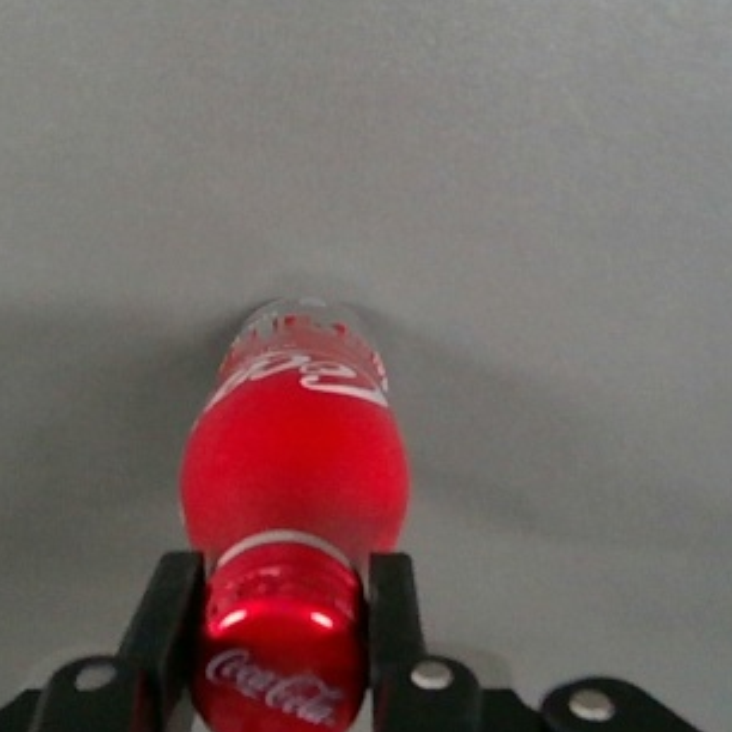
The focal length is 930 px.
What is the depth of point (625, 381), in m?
0.33
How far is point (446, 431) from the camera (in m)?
0.33
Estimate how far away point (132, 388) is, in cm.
32.5
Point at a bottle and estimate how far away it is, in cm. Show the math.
Position in the image: (297, 477)
Edges: (187, 528), (400, 528)
Size in pixels = 400 - 187 = 213 px
Physical size ≈ 4.2 cm
Depth = focal length · physical size / size in pixels = 930 · 4.2 / 213 = 18.3 cm
